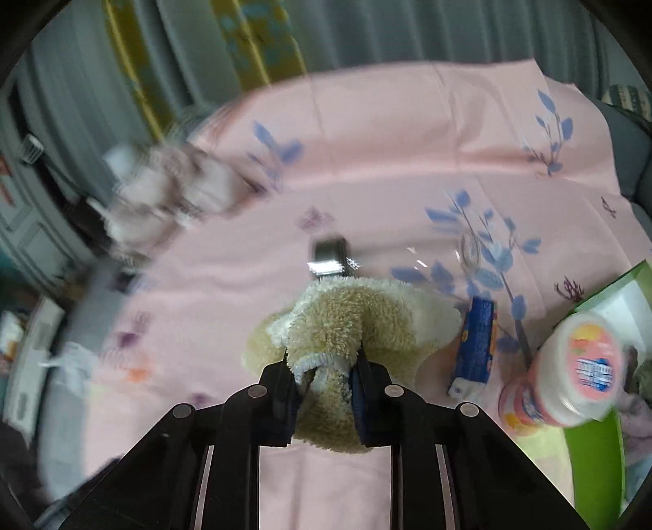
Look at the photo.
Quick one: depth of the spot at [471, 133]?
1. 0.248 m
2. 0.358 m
2
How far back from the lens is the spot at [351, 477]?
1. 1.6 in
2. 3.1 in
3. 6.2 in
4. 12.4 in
3
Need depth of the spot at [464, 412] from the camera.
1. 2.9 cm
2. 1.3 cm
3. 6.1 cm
3
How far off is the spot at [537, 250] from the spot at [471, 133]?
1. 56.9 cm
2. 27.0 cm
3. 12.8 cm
2
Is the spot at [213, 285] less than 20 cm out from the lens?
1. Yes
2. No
2
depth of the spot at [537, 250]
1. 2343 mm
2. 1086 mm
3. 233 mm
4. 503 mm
3
